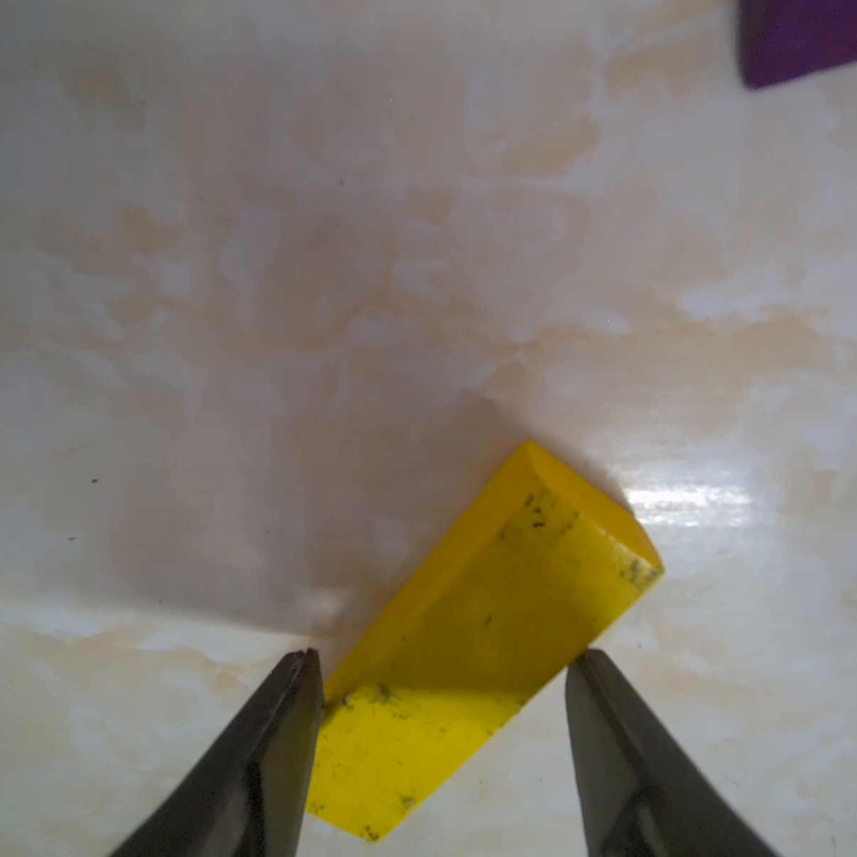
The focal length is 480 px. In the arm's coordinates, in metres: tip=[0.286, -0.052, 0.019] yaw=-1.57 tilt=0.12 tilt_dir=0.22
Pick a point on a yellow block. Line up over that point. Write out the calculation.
Yellow block: pixel (544, 560)
Where the gripper would land: (438, 681)
Gap right in the picture ≈ 0.018 m
Gap up in the picture ≈ 0.031 m
Picture right, in the arm's axes = (cos(yaw), sin(yaw)) = (cos(-1.57), sin(-1.57)) = (0.001, -1.000)
Picture up, in the arm's axes = (-sin(yaw), cos(yaw)) = (1.000, 0.001)
Move = gap right · picture right + gap up · picture up = 0.018 · (0.001, -1.000) + 0.031 · (1.000, 0.001) = (0.031, -0.018) m
Goal = tip + move = (0.286, -0.052) + (0.031, -0.018) = (0.317, -0.070) m
Distance to move = √(0.031² + (-0.018)²) = 0.036 m
Already lined up (within 0.02 m)? 0.036 ≥ 0.02, so no
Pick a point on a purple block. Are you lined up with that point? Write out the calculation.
Purple block: pixel (801, 37)
Where the gripper would land: (438, 681)
Gap right in the picture ≈ 0.046 m
Gap up in the picture ≈ 0.100 m
Picture right, in the arm's axes = (cos(yaw), sin(yaw)) = (cos(-1.57), sin(-1.57)) = (0.001, -1.000)
Picture up, in the arm's axes = (-sin(yaw), cos(yaw)) = (1.000, 0.001)
Move = gap right · picture right + gap up · picture up = 0.046 · (0.001, -1.000) + 0.100 · (1.000, 0.001) = (0.100, -0.046) m
Goal = tip + move = (0.286, -0.052) + (0.100, -0.046) = (0.386, -0.098) m
Distance to move = √(0.100² + (-0.046)²) = 0.110 m
Lined up (within 0.02 m)? 0.110 ≥ 0.02, so no
